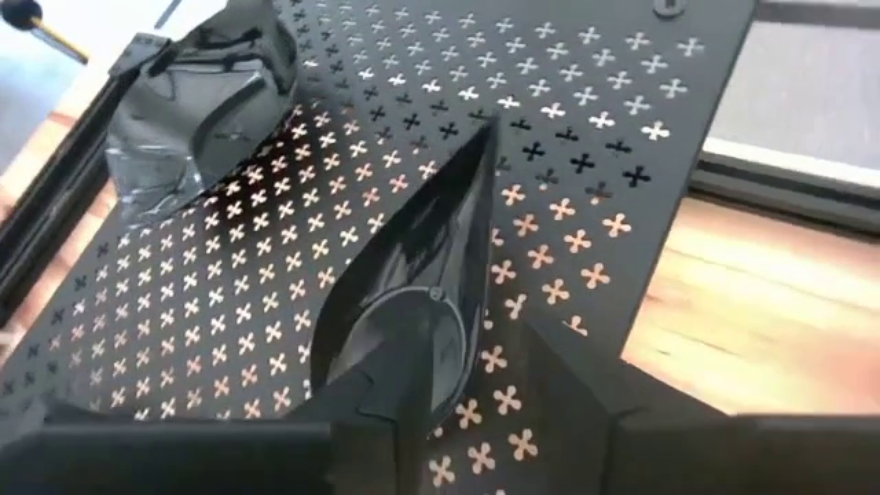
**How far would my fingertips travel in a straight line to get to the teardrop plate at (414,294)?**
About 0.028 metres

